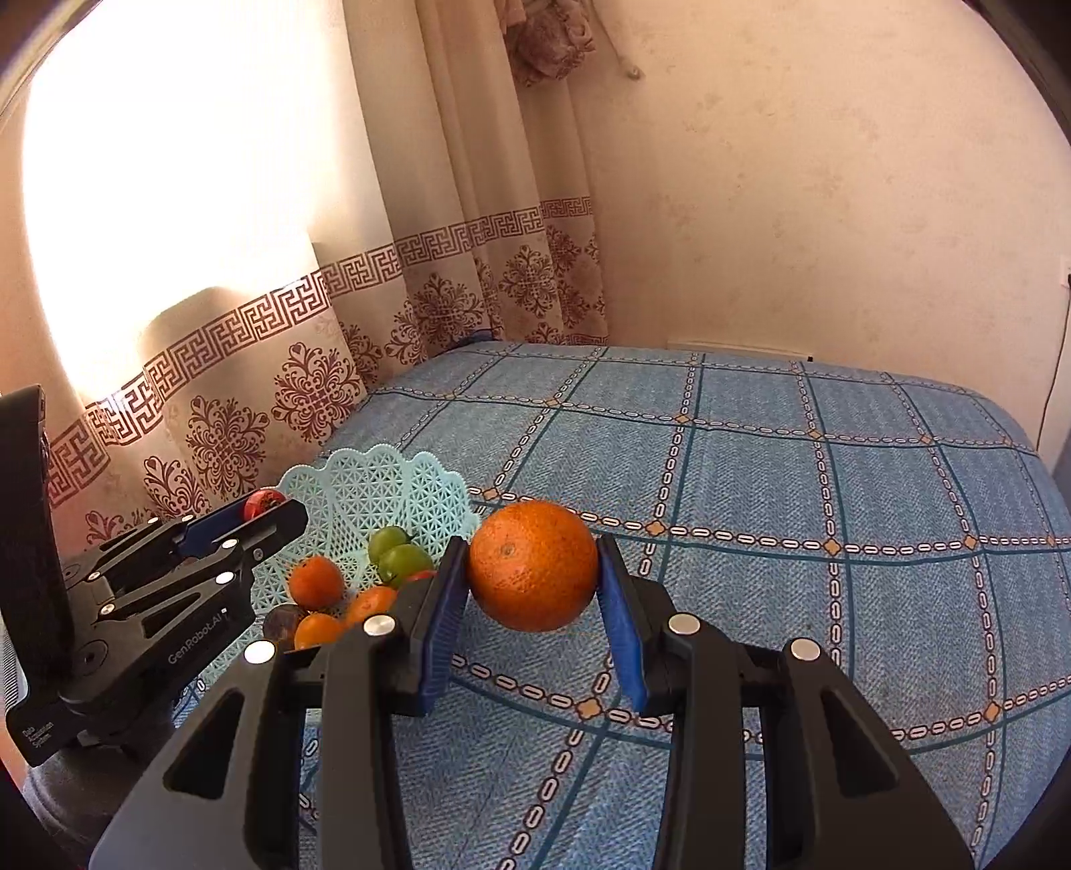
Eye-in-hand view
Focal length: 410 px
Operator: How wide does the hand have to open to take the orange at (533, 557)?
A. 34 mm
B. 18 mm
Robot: A
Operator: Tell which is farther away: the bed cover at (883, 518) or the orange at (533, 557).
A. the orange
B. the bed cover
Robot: B
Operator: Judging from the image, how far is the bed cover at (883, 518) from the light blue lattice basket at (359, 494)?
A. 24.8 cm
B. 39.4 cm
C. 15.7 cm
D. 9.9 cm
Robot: B
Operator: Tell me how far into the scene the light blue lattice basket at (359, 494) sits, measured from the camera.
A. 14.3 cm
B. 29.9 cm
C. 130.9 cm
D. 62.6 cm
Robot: B
